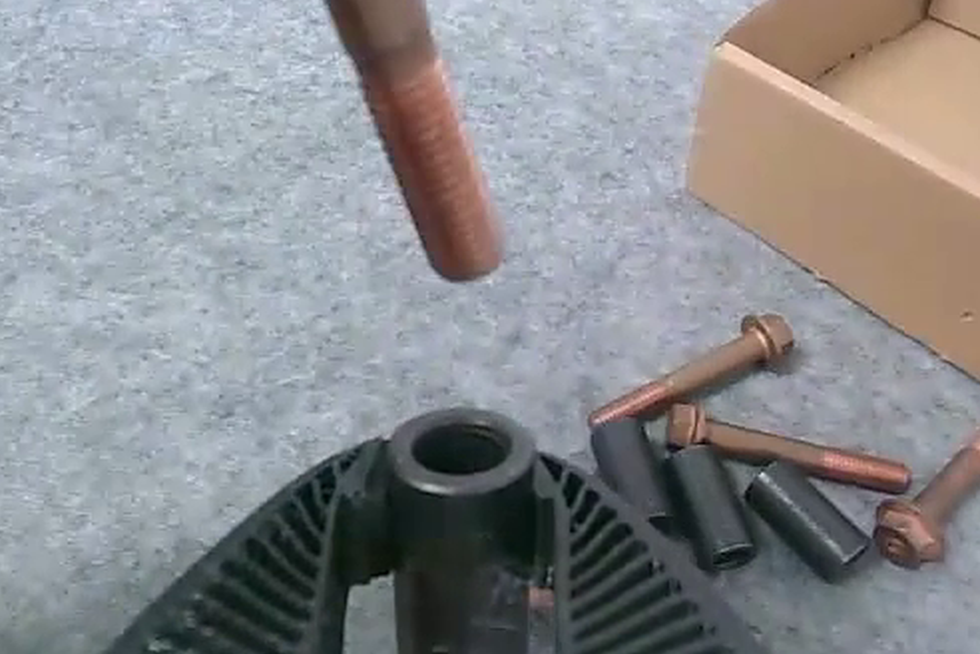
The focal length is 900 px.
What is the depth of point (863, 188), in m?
0.29
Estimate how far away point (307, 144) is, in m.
0.38
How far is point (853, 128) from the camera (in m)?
0.28
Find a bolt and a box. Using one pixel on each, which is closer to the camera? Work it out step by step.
Bolt: at (765, 339), depth ≈ 30.1 cm
Box: at (913, 120), depth ≈ 38.8 cm
Compare the depths: 30.1 < 38.8
Closer: bolt
